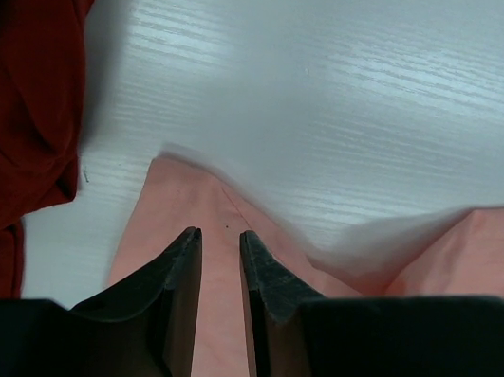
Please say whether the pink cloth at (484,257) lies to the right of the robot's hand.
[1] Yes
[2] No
1
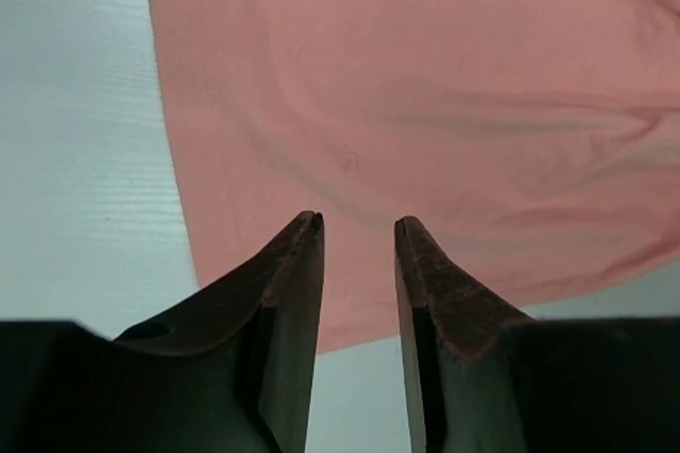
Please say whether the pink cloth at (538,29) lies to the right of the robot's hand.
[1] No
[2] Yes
2
